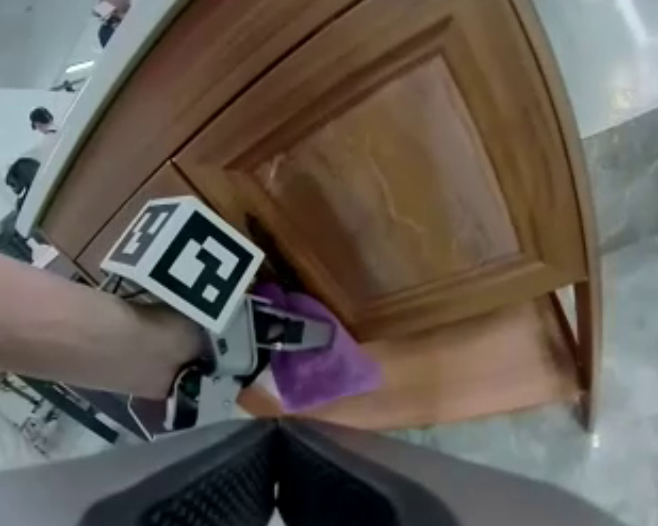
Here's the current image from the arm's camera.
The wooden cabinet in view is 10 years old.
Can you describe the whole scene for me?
A wide-angle view looks at a brown wooden cabinet with a raised door panel, standing on a shiny grey floor. A person's bare arm comes in from the left beside a gripper that carries a black-and-white marker cube and holds a purple cloth. A pale countertop edge runs along the top left, with people visible in the background beyond it.
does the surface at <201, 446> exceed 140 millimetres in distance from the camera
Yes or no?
no
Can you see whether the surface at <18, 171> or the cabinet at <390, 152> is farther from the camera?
surface at <18, 171>
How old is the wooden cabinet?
The wooden cabinet is 10 years old.
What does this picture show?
A hand-held gripper with a black-and-white marker cube is holding a purple cloth next to a wooden cabinet, with a person's arm reaching in from the left.
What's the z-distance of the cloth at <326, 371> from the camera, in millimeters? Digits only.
294
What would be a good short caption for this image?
Gripper holding a purple cloth by a wooden cabinet
